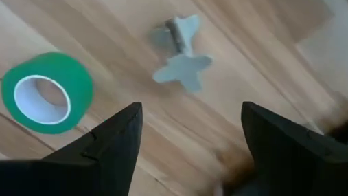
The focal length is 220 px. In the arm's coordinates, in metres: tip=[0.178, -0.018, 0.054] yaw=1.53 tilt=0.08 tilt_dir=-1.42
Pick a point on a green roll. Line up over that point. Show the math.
Green roll: pixel (47, 93)
Spot straight below the gripper: (194, 64)
Offset right in the picture ≈ -0.128 m
Offset up in the picture ≈ -0.032 m
Picture right, in the arm's axes = (cos(yaw), sin(yaw)) = (cos(1.53), sin(1.53)) = (0.041, 0.999)
Picture up, in the arm's axes = (-sin(yaw), cos(yaw)) = (-0.999, 0.041)
Move = offset right × picture right + offset up × picture up = -0.128 × (0.041, 0.999) + (-0.032) × (-0.999, 0.041) = (0.027, -0.129) m
Goal = tip + move = (0.178, -0.018) + (0.027, -0.129) = (0.205, -0.147) m
Distance to move = √(0.027² + (-0.129)²) = 0.132 m
Already lined up (within 0.02 m)? 0.132 ≥ 0.02, so no
